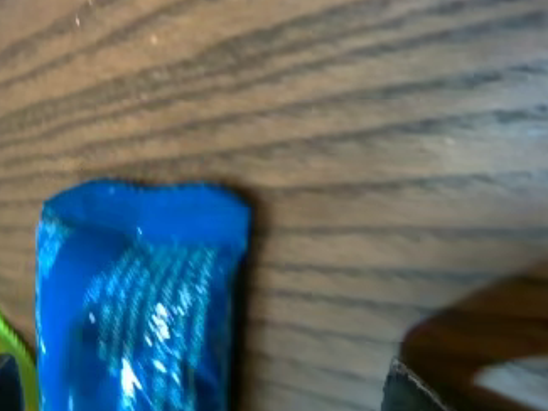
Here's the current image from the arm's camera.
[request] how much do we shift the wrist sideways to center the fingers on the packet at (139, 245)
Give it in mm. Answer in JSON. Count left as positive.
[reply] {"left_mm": 12}
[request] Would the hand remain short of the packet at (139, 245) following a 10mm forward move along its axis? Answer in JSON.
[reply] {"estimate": true}
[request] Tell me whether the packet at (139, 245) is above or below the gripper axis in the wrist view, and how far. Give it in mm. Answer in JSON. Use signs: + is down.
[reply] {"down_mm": -14}
